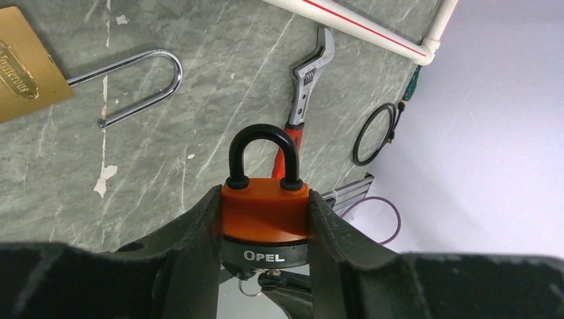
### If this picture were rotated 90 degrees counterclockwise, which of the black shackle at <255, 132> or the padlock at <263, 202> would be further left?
the black shackle

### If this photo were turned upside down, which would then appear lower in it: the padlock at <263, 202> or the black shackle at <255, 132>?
the black shackle

